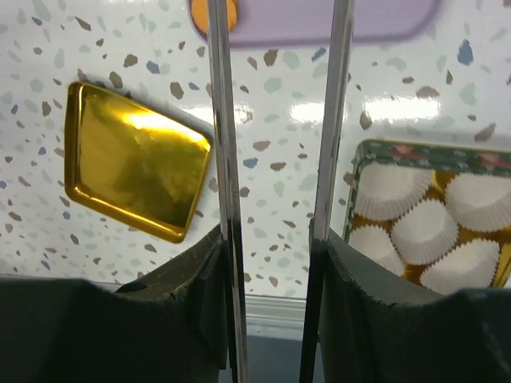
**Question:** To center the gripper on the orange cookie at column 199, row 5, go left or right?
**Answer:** left

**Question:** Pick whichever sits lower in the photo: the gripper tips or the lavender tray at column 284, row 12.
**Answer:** The gripper tips.

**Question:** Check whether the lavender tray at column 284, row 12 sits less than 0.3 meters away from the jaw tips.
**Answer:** Yes.

